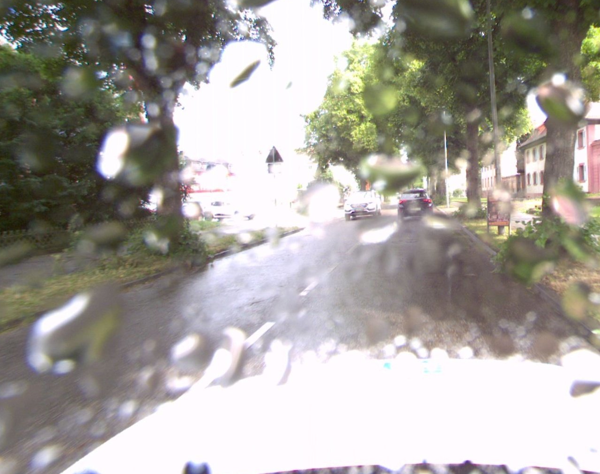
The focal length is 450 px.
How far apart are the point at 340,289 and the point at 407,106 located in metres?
34.3

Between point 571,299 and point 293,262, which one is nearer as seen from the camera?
point 571,299

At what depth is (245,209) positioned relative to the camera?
32899mm

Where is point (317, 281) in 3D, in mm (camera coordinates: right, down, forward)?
(384, 747, 8120)

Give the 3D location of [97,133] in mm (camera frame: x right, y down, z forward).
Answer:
(-6687, -3656, 17780)

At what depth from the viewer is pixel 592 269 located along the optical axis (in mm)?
6171

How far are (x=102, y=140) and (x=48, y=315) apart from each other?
1178 cm

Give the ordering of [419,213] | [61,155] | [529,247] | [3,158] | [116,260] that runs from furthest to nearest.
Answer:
[419,213] > [61,155] > [3,158] > [116,260] > [529,247]

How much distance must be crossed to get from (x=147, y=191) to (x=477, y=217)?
1353 cm

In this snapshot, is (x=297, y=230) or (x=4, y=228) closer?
(x=4, y=228)

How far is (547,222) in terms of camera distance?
6481mm

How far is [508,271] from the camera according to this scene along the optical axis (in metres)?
7.63

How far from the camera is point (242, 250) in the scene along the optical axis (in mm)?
14186

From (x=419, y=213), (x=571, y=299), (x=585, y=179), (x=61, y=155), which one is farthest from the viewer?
(x=585, y=179)

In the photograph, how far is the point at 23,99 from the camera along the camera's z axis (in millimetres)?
15780

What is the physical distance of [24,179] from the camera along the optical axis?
52.7 ft

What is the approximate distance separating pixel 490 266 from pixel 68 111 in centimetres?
1604

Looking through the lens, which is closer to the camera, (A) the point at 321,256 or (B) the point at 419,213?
(A) the point at 321,256

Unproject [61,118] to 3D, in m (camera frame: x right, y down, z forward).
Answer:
(-7.59, -4.02, 17.31)

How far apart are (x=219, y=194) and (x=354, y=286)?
34.2m

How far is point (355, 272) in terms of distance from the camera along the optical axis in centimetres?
873

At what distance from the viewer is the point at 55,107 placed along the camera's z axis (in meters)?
18.3

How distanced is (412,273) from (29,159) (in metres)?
12.0
